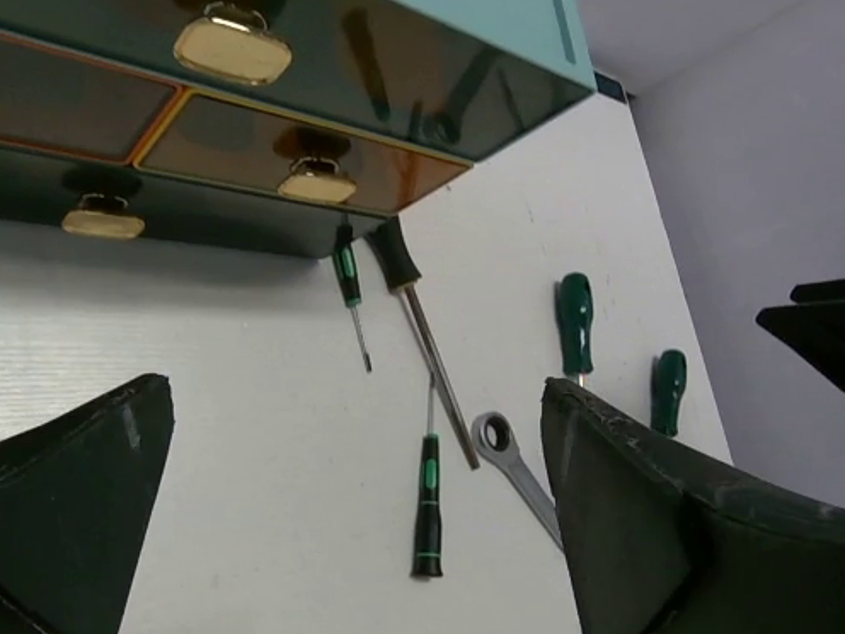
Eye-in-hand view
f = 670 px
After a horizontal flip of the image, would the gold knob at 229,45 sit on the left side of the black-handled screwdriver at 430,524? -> No
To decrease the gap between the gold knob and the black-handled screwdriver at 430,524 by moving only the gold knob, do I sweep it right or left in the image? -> Right
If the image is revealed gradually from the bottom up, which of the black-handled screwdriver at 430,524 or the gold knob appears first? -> The black-handled screwdriver
